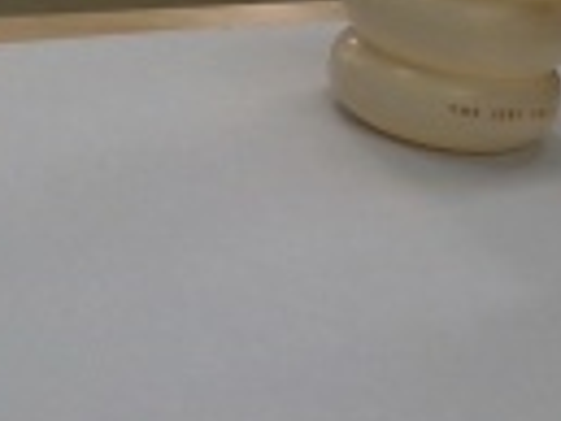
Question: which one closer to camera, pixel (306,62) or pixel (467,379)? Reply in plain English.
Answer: Comparing pixel (306,62) and pixel (467,379), the smaller distance from the camera belongs to pixel (467,379).

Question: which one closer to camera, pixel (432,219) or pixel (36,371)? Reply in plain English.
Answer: Comparing pixel (432,219) and pixel (36,371), the smaller distance from the camera belongs to pixel (36,371).

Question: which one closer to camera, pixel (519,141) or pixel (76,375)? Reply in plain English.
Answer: Comparing pixel (519,141) and pixel (76,375), the smaller distance from the camera belongs to pixel (76,375).

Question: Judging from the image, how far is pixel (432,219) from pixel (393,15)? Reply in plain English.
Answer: The distance from pixel (432,219) to pixel (393,15) is 9.1 centimeters.

